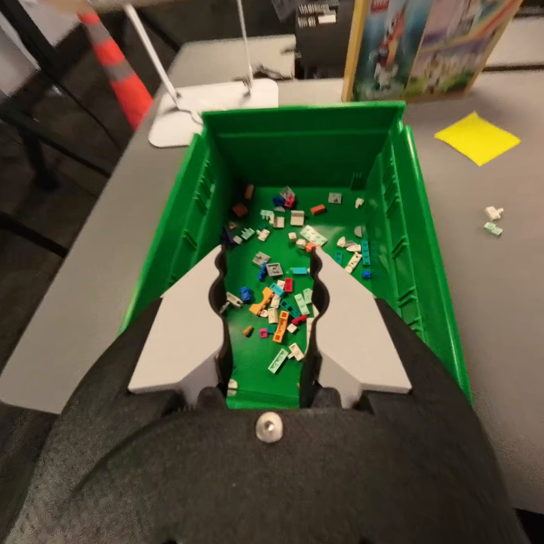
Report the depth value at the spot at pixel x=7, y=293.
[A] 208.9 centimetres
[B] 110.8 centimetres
B
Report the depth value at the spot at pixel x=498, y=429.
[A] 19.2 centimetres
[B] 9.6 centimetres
A
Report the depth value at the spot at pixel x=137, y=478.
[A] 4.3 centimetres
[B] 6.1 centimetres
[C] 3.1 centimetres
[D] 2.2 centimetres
A
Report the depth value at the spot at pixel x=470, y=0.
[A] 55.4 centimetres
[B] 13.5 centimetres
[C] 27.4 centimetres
C
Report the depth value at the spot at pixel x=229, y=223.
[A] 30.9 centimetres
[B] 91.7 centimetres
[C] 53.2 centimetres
A
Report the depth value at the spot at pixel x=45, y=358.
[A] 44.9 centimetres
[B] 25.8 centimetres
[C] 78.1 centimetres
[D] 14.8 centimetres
B
